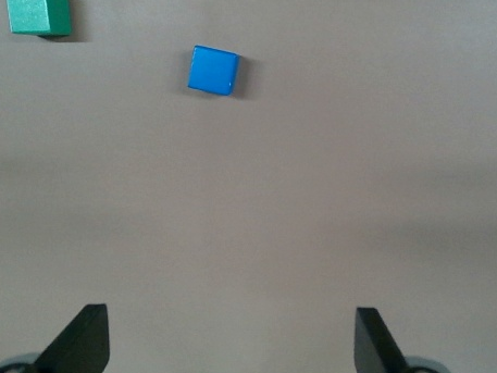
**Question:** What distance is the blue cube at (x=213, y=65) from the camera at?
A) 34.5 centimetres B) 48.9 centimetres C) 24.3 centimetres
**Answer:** B

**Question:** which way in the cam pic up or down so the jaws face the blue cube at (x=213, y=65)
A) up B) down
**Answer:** A

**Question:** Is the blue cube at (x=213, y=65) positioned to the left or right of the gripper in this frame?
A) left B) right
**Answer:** A

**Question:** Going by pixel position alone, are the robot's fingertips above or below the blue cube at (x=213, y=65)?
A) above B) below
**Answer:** B

